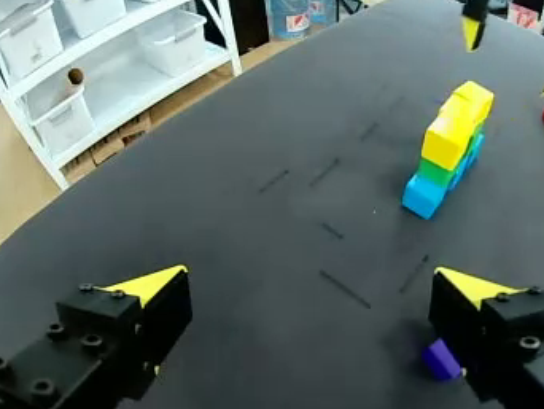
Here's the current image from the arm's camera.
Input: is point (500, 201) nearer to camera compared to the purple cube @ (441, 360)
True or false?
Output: false
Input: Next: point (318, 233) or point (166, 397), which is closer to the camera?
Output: point (166, 397)
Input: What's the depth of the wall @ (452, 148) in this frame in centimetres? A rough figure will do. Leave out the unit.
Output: 23
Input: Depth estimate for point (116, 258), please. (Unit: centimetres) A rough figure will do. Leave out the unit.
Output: 31
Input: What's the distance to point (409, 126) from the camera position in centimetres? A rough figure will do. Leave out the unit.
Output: 36
